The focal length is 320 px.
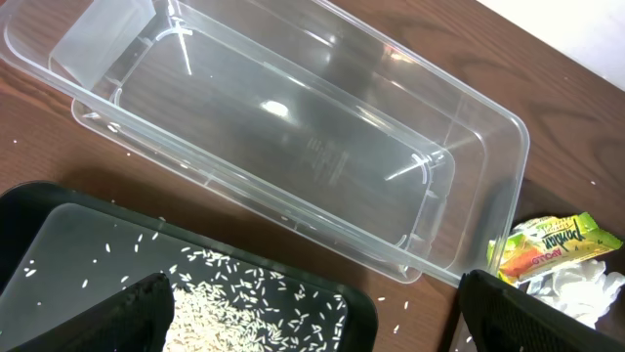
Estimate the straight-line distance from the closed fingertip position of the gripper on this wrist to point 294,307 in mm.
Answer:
183

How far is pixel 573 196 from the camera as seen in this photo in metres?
0.357

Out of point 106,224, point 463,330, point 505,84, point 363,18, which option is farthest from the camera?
point 505,84

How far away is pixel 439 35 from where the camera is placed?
362 mm

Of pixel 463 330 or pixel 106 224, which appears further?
pixel 463 330

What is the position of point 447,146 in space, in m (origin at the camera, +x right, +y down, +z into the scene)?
(0.120, -0.028, 0.287)

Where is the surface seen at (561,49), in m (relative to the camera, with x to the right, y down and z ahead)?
(0.313, -0.162, 0.399)

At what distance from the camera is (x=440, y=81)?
228 mm

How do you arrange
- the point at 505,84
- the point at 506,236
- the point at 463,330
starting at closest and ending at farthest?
the point at 506,236, the point at 463,330, the point at 505,84

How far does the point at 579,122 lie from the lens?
38.4cm

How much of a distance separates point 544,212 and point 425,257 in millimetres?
157

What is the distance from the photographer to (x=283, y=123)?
0.957ft

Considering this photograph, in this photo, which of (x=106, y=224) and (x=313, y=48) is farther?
(x=313, y=48)

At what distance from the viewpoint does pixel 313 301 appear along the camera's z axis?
0.873ft

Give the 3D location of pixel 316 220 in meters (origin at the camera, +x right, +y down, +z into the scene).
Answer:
(0.001, 0.025, 0.186)

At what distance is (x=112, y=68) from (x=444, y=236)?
33.1 centimetres

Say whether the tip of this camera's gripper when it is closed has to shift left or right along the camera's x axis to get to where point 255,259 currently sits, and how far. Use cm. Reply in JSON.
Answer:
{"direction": "left", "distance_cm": 4.8}

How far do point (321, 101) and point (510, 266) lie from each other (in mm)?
243

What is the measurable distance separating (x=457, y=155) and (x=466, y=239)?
83mm

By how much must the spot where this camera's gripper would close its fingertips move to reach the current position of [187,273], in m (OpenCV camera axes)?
(-0.100, 0.042, 0.153)

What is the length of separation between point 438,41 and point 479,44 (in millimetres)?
55

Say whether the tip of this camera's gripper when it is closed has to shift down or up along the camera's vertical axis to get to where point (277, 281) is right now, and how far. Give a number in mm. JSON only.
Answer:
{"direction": "down", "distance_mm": 52}

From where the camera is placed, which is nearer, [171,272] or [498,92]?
[171,272]

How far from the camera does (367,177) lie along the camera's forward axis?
29.8cm

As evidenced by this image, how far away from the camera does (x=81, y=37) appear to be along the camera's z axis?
0.688 feet

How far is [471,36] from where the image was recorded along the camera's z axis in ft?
1.224

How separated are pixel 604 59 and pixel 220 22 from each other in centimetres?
45.5
